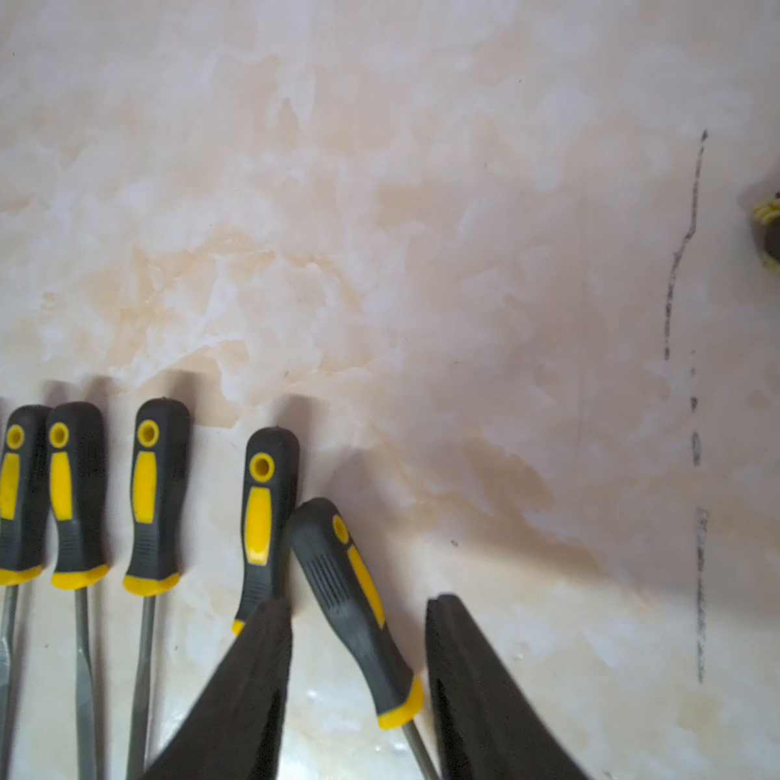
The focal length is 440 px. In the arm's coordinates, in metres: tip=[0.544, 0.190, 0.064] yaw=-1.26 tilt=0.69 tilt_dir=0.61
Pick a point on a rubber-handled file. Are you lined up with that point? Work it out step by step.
Rubber-handled file: at (333, 554)
Spot straight below the gripper: (384, 590)
Offset right in the image ≈ -0.013 m
Offset up in the image ≈ 0.011 m
Image right, in the arm's axes = (cos(yaw), sin(yaw)) = (cos(-1.26), sin(-1.26)) = (0.306, -0.952)
Image up, in the arm's axes = (-sin(yaw), cos(yaw)) = (0.952, 0.306)
Move = offset right × image right + offset up × image up = -0.013 × (0.306, -0.952) + 0.011 × (0.952, 0.306) = (0.006, 0.016) m
Target = tip + move = (0.544, 0.190) + (0.006, 0.016) = (0.550, 0.206) m
Length of the move = √(0.006² + 0.016²) = 0.017 m
Lined up (within 0.02 m)? 0.017 < 0.02, so yes
